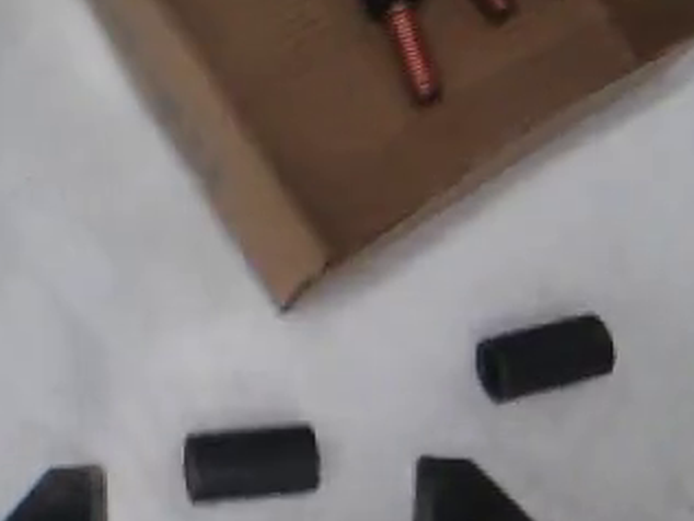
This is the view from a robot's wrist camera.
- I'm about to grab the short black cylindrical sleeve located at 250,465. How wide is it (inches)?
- 0.7 in
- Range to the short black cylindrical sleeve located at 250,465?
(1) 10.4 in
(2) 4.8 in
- 1
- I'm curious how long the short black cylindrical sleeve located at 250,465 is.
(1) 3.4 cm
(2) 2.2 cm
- 1
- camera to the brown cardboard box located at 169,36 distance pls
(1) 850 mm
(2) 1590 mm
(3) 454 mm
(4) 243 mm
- 4
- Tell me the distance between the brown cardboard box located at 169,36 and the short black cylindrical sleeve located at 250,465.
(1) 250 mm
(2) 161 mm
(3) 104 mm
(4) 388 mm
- 3
